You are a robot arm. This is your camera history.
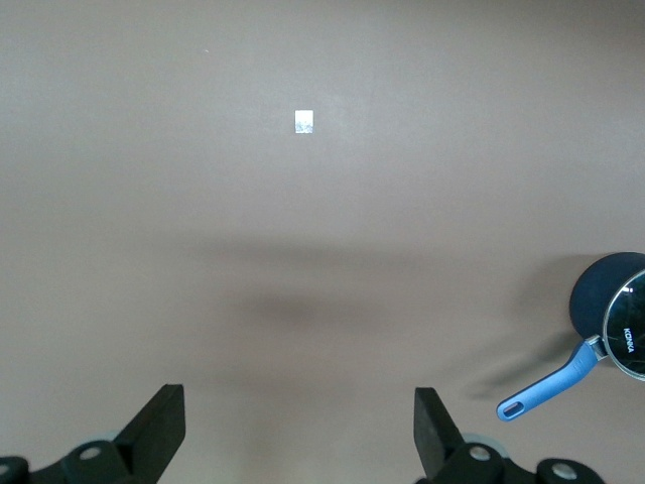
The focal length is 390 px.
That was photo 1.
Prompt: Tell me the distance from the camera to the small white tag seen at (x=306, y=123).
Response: about 54.4 centimetres

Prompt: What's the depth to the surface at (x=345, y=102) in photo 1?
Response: about 53.9 centimetres

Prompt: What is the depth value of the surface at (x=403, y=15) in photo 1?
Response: about 51.3 centimetres

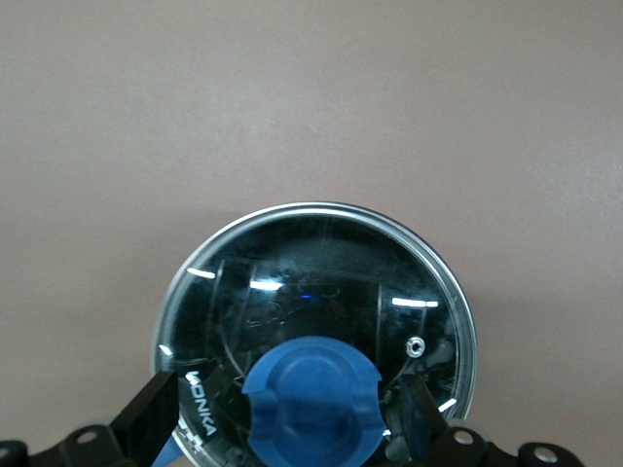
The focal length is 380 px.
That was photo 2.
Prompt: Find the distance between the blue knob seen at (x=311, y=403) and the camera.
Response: about 14.9 centimetres

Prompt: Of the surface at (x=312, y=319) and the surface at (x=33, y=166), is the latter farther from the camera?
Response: yes

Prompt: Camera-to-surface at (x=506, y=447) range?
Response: about 28.9 centimetres

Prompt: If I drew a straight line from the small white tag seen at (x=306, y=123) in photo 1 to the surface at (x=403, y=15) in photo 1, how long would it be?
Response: about 19.0 centimetres

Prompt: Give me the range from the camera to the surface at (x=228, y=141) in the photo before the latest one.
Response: about 54.8 centimetres

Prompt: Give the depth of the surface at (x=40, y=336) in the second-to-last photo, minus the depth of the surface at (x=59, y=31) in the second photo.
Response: 34.7 centimetres

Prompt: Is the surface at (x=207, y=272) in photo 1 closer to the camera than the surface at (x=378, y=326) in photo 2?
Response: no

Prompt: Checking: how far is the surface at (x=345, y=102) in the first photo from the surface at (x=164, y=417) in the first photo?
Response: about 48.8 centimetres

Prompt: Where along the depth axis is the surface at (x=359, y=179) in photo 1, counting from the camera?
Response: about 56.2 centimetres

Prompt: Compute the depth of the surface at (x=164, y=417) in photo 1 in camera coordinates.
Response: about 13.2 centimetres

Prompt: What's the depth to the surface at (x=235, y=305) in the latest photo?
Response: about 19.2 centimetres

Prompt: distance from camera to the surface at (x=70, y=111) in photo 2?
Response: about 27.1 centimetres

